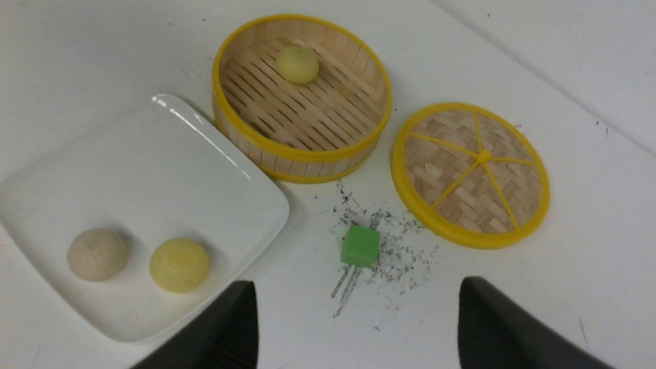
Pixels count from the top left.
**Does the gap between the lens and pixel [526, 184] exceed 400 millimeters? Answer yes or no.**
Yes

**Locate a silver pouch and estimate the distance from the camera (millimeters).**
This image doesn't seem to have a silver pouch in it.

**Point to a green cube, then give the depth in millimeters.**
[361, 245], 481 millimeters

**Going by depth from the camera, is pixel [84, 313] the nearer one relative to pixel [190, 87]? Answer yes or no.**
Yes

